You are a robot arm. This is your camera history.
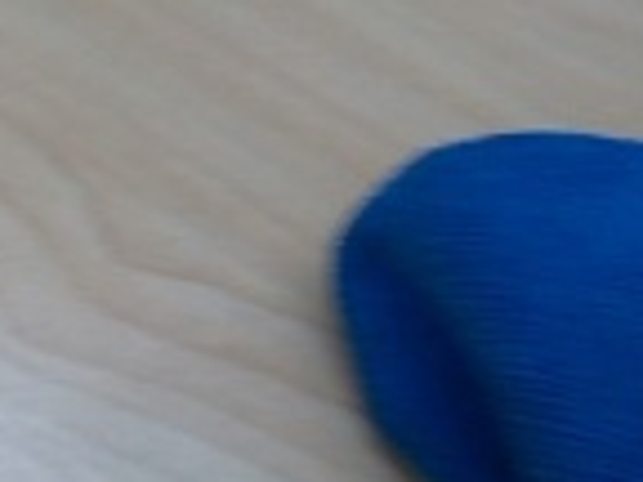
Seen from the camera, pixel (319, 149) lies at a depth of 20.9 cm.
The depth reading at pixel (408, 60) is 23.0 cm.
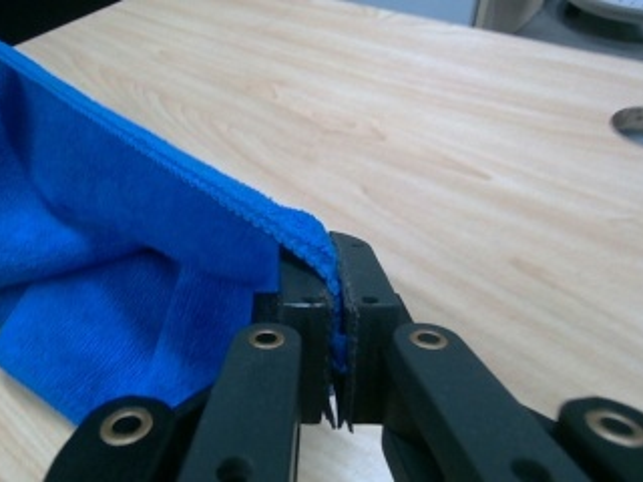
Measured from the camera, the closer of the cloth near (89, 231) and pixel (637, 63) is the cloth near (89, 231).
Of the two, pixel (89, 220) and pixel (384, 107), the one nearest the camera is pixel (89, 220).
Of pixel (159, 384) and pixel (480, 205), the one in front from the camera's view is pixel (159, 384).
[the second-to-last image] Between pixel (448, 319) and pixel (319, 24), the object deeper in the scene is pixel (319, 24).
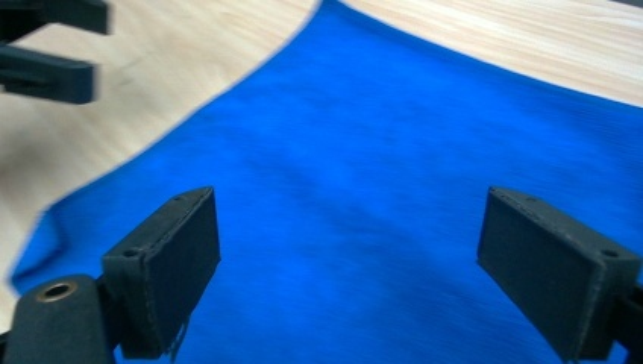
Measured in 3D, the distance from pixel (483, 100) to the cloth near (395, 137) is 6.6 cm.
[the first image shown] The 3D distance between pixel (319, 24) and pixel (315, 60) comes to 1.2 cm.
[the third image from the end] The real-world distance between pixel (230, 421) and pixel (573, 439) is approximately 6.1 cm.
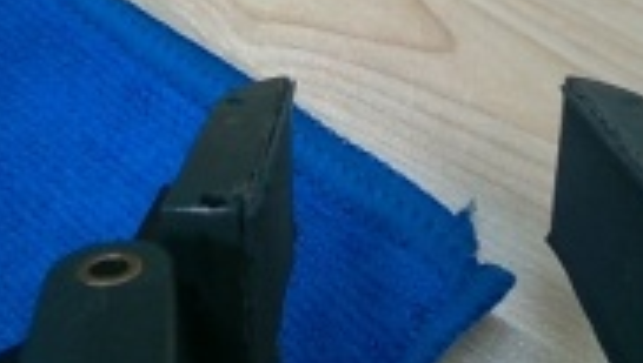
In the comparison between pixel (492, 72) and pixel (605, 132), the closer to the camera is pixel (605, 132).
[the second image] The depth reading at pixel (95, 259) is 22.0 cm.
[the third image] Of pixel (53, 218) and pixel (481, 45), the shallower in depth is pixel (53, 218).
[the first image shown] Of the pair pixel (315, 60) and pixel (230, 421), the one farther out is pixel (315, 60).
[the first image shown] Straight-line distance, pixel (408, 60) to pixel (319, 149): 3.6 cm.
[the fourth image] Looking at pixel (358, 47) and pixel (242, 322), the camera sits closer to pixel (242, 322).
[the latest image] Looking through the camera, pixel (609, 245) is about 8.1 cm away.
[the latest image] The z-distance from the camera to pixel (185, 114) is 13.0 cm.
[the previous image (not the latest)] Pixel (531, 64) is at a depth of 23.4 cm.
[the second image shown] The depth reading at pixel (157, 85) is 36.5 cm.
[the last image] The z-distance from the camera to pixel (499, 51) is 14.2 cm.
